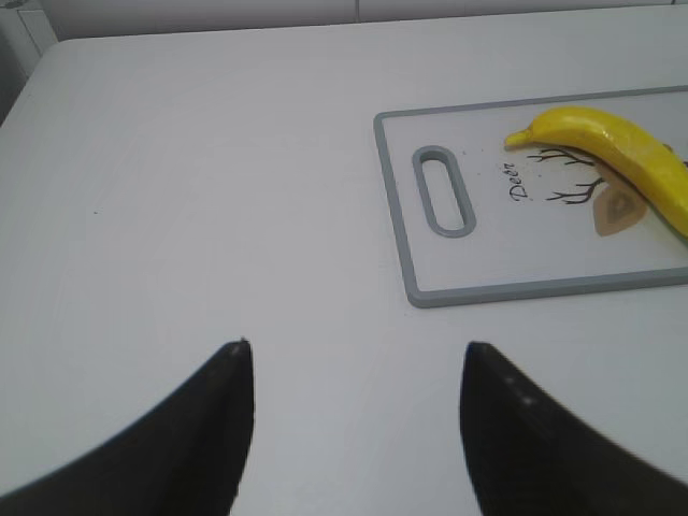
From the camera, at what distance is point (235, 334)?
1.250 ft

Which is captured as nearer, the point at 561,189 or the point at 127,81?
the point at 561,189

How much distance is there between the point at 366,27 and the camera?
652mm

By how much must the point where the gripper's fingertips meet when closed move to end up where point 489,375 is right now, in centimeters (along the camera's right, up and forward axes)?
(2.5, 0.7, -1.9)

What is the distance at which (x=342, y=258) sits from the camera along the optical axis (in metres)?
0.42

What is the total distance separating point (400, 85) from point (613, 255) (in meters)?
0.28

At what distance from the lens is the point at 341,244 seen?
43.2 centimetres

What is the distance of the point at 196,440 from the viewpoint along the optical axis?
8.0 centimetres

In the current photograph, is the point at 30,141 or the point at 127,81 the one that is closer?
the point at 30,141

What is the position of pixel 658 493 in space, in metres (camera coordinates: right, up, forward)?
(0.039, -0.031, 0.066)

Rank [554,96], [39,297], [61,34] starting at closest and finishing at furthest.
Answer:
[39,297] → [554,96] → [61,34]

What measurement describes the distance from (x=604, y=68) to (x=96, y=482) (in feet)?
2.08

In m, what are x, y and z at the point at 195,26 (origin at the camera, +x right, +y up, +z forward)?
(-0.194, 0.277, 0.679)

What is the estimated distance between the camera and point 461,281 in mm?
397

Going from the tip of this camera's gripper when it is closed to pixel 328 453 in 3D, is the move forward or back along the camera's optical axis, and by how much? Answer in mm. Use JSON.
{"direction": "forward", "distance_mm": 206}

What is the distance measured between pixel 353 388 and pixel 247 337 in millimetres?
86

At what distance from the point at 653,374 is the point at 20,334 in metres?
0.44

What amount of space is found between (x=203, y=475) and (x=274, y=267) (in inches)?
13.29

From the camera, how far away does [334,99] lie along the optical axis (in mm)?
559

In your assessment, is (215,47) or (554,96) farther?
(215,47)

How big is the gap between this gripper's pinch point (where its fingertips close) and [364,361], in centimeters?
25.0

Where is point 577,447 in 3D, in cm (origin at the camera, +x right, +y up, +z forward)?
(3.4, -3.0, 7.8)

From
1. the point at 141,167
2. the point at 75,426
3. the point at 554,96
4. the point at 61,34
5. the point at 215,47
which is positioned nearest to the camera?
the point at 75,426

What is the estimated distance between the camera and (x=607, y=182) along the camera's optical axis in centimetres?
45.8

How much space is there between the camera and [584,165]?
1.550ft

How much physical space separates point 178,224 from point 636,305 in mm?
366

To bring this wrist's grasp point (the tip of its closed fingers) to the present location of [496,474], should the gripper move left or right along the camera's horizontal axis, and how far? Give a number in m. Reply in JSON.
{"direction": "right", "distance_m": 0.025}
